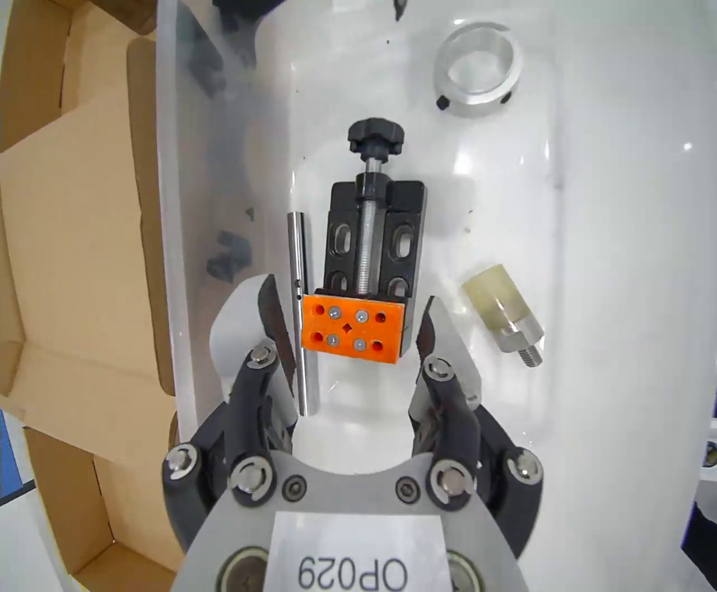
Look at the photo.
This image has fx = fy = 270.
1. depth of the threaded stud at [505, 314]
roughly 0.145 m
2. When you look at this picture and think about how far things are from the camera, which would you say is nearer, the steel rod at [298, 251] or the orange end block at [347, 328]?
the orange end block
3. distance camera the surface at [113, 399]
roughly 0.209 m
4. Estimate, in the real 3D scene, the distance from the orange end block at [347, 328] to the steel rod at [298, 251].
roughly 0.076 m
5. Which is at less depth: the surface at [88, 569] or the surface at [295, 462]?
the surface at [295, 462]
